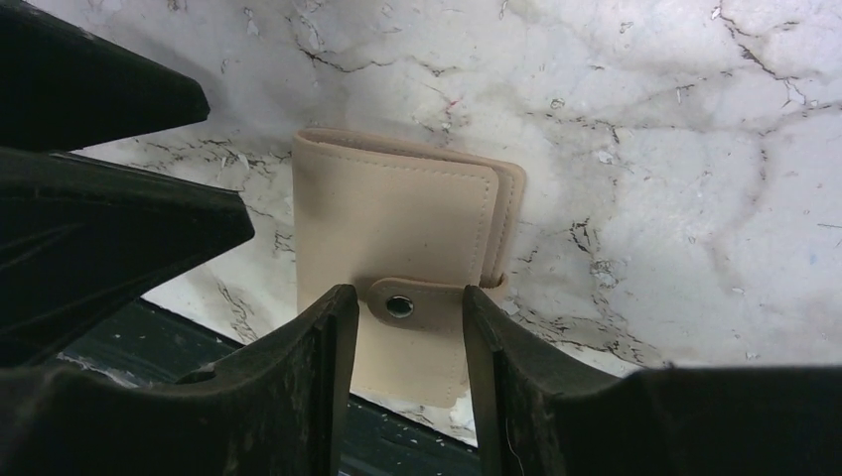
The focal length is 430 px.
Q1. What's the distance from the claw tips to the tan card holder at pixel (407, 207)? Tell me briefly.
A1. Around 31 millimetres, I'd say.

